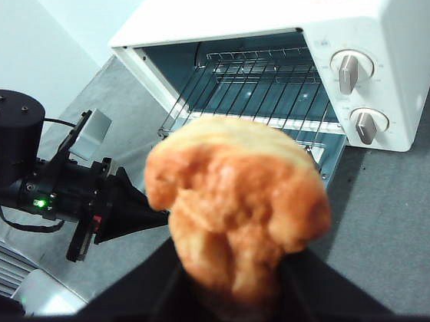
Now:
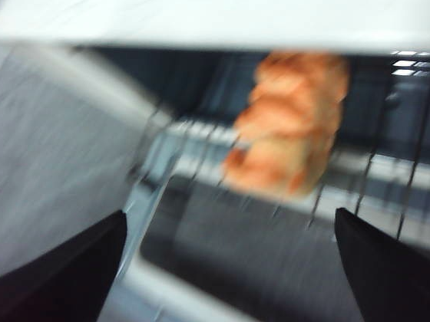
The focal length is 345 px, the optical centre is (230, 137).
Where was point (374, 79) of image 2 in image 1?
[295, 89]
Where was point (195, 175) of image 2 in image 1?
hidden
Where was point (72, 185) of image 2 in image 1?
[117, 160]
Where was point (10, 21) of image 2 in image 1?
[119, 40]
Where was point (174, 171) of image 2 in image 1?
hidden
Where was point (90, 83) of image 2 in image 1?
[145, 80]
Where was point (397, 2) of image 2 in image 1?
[246, 22]
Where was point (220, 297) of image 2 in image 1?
hidden
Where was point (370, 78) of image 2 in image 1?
[294, 88]
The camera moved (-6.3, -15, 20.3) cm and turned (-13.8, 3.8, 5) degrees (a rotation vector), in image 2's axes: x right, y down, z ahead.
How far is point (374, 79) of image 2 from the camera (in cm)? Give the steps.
Match in image 1: (295, 89)
Lens distortion: small
Without the rotation = (295, 89) rotated by (13.8, -3.8, -5) degrees = (267, -4)
Shift in x = 267 - 374 = -107 px
Pixels from centre = 267 - 230 = 37 px
Depth = (focal length * move right - pixels from centre * move ahead) / shift = (345 * (-6.3) - 37 * 20.3) / (-107) = (-2173.5 - 751.1) / (-107) = -2924.6 / (-107) = 27.3 cm
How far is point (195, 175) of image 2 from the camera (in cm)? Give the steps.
Match in image 1: hidden, so can't triangulate
Depth by eye ~ 34.9 cm
